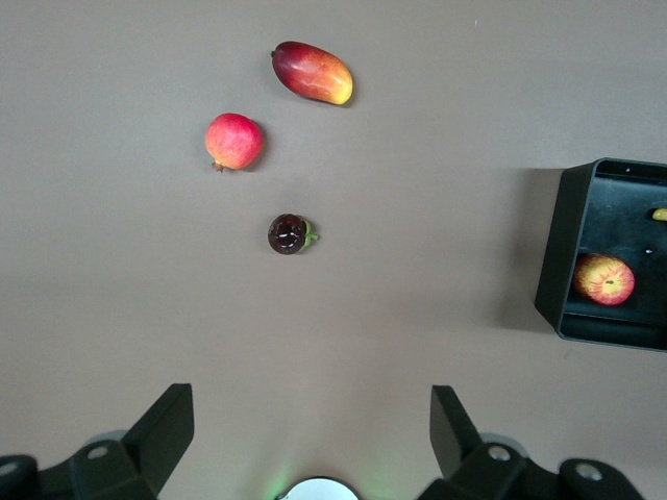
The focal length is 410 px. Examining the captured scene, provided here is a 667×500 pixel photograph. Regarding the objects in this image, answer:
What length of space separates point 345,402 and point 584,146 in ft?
1.81

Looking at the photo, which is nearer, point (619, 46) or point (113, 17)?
point (619, 46)

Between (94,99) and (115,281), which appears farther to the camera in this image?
(115,281)

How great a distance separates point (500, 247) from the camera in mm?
627

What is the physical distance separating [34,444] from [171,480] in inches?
10.53

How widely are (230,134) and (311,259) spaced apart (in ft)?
0.73

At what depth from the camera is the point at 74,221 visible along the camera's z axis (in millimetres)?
670

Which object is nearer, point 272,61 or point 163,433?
point 163,433

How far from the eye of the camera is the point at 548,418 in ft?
2.20

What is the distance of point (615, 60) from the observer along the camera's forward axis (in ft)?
1.86

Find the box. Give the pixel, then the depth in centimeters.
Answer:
(556, 260), 57.5 centimeters

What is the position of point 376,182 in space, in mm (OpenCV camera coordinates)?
(61, -110, 621)

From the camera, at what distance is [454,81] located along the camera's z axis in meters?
0.59

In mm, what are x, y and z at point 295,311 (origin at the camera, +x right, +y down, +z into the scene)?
(-68, 95, 670)

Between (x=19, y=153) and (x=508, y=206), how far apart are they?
788 mm

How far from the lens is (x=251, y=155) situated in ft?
1.92

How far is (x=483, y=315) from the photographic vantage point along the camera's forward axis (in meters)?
0.65

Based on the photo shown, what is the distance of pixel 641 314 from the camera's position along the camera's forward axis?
62.8 cm
